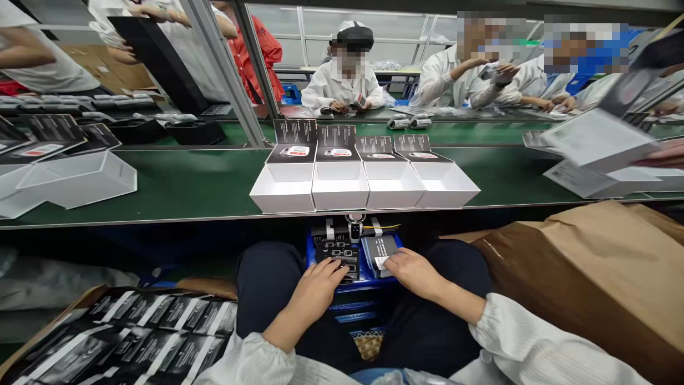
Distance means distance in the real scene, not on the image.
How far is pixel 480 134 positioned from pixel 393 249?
178.8 centimetres

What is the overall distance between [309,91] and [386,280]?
4.430ft

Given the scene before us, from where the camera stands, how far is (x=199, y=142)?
0.643 meters

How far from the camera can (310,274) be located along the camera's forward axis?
356mm

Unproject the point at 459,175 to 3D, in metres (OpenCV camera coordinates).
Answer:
(0.272, -0.053, 0.391)

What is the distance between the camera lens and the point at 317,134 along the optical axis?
0.510 m

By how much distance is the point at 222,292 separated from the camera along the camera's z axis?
24.37 inches

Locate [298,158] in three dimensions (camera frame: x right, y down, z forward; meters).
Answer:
(-0.108, -0.113, 0.433)

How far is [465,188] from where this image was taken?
35.8cm

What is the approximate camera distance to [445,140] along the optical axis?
4.862 ft

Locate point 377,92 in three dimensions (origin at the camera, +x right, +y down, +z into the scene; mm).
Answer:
(231, -855, 1076)

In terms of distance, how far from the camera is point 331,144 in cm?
51.8

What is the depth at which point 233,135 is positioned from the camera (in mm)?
980

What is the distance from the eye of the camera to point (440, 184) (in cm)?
36.6
